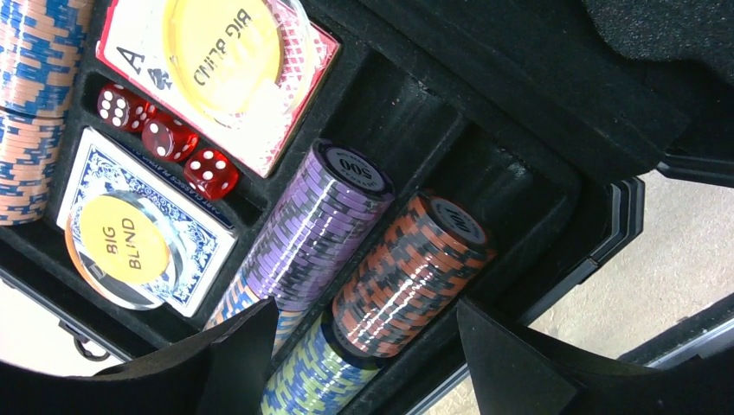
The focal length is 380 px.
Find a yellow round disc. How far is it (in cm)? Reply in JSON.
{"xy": [123, 241], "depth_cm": 18.5}
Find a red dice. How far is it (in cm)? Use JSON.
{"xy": [209, 170], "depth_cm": 17.1}
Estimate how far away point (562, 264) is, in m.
0.130
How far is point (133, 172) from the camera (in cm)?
18.2
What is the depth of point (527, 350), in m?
0.084
